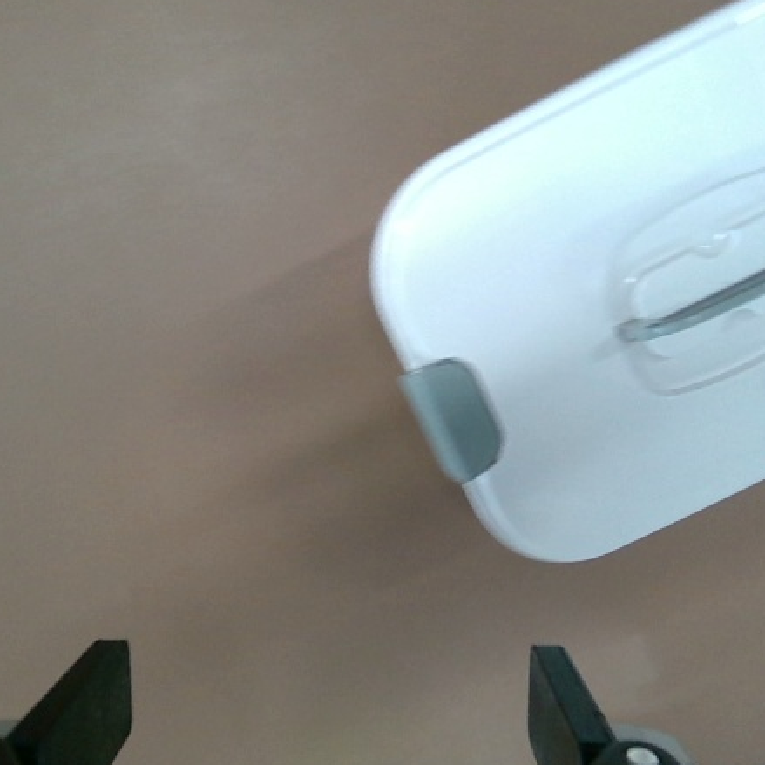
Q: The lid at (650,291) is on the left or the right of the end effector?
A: Right, judging by the image.
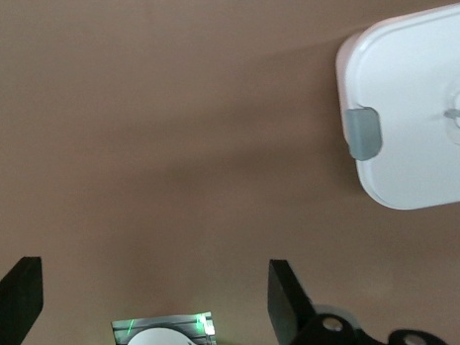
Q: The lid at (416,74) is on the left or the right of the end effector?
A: Right, judging by the image.
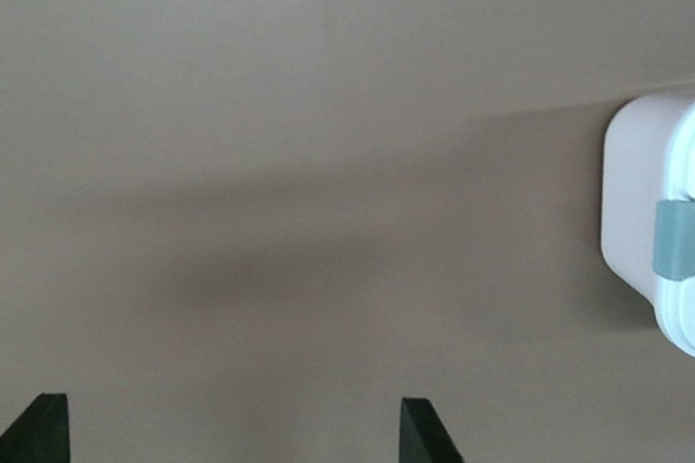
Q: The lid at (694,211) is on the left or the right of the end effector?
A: Right, judging by the image.
